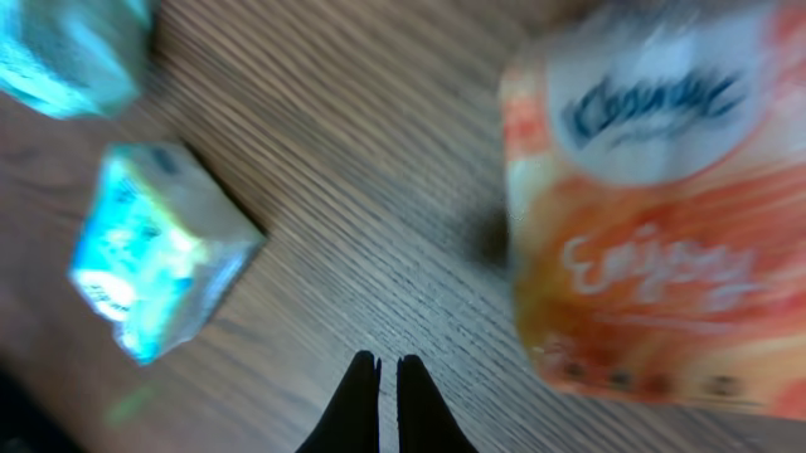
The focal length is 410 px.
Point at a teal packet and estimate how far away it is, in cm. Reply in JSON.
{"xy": [169, 240], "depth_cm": 12.8}
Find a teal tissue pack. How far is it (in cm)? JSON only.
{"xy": [73, 42], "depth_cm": 11.4}
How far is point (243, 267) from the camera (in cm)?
15.9
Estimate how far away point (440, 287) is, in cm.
12.6
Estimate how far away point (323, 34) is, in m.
0.116
